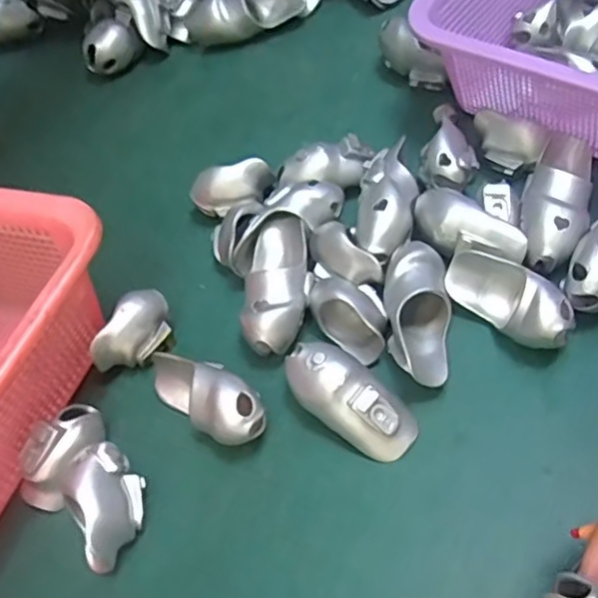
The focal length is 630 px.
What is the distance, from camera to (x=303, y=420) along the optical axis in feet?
1.179

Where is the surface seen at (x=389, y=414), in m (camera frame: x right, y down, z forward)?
(0.051, 0.063, 0.327)

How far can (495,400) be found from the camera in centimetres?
33.3

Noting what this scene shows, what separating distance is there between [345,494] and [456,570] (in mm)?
70

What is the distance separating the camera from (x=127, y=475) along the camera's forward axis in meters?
0.346

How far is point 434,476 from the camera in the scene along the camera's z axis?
31.8 centimetres

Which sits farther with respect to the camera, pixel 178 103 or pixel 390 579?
pixel 178 103

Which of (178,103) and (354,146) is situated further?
(178,103)

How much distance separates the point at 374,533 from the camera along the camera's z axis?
0.306 metres

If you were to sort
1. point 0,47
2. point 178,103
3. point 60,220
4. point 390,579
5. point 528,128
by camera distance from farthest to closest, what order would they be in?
point 0,47, point 178,103, point 528,128, point 60,220, point 390,579

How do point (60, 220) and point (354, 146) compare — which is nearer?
point (60, 220)

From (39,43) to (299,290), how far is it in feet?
1.345

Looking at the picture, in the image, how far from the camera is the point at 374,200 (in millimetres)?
393

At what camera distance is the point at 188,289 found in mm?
437

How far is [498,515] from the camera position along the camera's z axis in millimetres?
298

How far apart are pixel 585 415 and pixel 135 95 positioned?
0.444 metres

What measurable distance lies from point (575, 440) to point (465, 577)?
3.72 inches

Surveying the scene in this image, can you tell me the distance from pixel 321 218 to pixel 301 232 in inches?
0.61

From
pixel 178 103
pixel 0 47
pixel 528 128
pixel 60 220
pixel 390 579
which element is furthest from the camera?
pixel 0 47

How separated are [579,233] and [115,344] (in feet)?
0.931

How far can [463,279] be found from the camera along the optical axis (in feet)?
1.193

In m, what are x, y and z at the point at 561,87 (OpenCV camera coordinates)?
(0.156, -0.122, 0.362)

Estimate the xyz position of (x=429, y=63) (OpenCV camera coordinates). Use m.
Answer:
(0.102, -0.173, 0.479)
